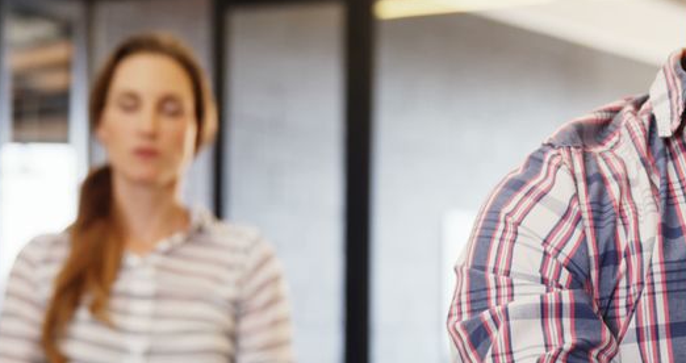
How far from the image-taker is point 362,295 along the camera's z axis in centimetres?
511

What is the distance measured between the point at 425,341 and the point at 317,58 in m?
1.03

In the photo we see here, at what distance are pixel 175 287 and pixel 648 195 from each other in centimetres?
142

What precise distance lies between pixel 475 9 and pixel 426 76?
313mm

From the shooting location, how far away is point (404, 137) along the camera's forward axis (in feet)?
17.4

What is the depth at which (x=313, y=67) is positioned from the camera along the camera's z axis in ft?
17.5

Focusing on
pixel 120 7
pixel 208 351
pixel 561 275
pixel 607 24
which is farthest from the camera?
pixel 120 7

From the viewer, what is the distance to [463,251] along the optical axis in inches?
53.4

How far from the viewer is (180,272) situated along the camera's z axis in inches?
105

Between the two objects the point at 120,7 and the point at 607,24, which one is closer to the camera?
the point at 607,24

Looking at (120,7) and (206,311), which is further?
(120,7)

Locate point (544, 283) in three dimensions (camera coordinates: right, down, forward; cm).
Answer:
(17, 8, 127)

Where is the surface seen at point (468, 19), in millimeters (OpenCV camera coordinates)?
(417, -538, 5174)

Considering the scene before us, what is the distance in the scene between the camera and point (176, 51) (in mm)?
2913

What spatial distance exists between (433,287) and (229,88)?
100cm

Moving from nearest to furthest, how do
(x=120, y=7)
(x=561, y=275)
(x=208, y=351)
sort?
(x=561, y=275)
(x=208, y=351)
(x=120, y=7)

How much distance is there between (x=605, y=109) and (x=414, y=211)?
3785mm

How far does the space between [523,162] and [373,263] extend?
3773 mm

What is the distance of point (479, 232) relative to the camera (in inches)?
52.3

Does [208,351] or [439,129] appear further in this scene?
[439,129]

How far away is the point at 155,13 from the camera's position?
18.9 ft

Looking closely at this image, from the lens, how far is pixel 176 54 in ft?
9.54

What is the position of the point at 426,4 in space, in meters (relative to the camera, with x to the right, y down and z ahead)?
(0.28, -0.59, 5.20)
